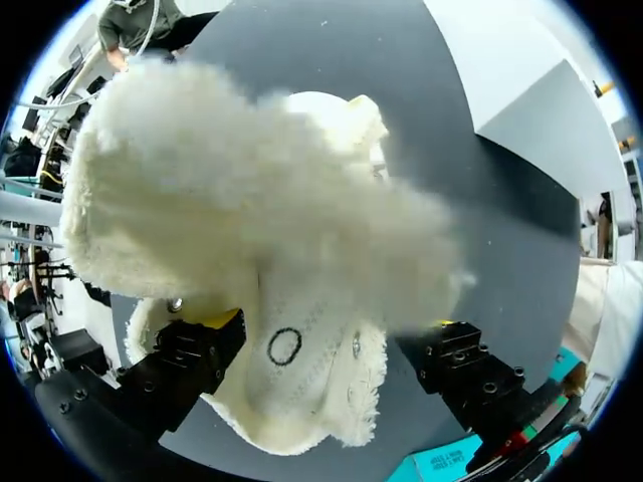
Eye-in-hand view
In this photo, of point (x=422, y=337) and point (x=464, y=119), the one closer to the camera is point (x=422, y=337).
Measured from the camera, the closer of point (x=442, y=345) and point (x=399, y=156) is point (x=442, y=345).
Between point (x=422, y=337) and point (x=480, y=129), the distance is 20 cm.
Judging by eye, point (x=480, y=129) is 15 cm from the camera.
In camera coordinates, point (x=396, y=377) has a depth of 14 cm.
The depth of point (x=216, y=347) is 7 cm.
As the crow flies, point (x=442, y=345) to point (x=399, y=156) is 14 cm.
